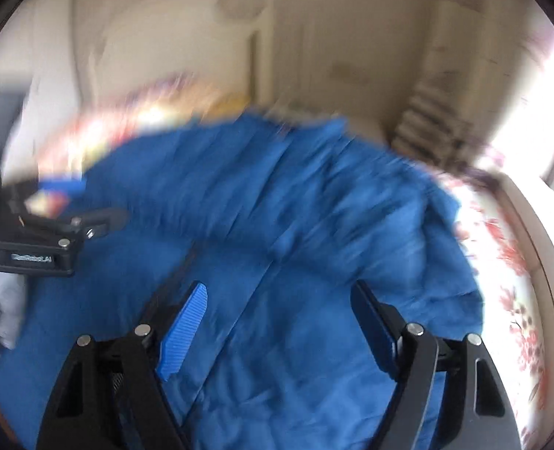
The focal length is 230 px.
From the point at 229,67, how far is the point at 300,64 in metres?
0.35

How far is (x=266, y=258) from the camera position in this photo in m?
0.18

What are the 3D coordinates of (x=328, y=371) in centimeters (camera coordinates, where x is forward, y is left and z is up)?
(11.5, -3.1, -8.8)

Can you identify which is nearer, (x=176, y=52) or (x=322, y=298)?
(x=322, y=298)

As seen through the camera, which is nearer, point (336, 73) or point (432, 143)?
point (432, 143)

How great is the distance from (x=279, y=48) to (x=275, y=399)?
1160 mm

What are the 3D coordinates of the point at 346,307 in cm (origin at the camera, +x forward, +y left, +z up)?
(14.5, -4.8, -5.7)

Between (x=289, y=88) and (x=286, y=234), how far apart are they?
39.71 inches

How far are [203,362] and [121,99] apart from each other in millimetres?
1795

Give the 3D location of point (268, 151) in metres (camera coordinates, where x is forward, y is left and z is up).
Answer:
(0.239, 0.009, 0.080)

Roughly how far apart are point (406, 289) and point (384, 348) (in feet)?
0.35

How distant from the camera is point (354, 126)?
0.84 meters

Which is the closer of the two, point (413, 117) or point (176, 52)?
point (413, 117)

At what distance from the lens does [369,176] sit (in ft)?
0.79

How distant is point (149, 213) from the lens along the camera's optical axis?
7.65 inches

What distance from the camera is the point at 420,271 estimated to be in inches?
6.32

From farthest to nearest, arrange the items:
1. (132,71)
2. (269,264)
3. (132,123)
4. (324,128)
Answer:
(132,71), (132,123), (324,128), (269,264)

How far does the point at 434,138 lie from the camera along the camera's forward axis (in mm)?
592

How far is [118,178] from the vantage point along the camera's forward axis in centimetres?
21.3

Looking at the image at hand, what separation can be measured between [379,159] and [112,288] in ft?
1.12

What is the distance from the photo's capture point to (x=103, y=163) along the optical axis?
0.23 metres

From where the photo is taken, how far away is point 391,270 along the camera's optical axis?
0.16 meters

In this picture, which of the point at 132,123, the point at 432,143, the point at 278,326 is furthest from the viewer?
the point at 432,143
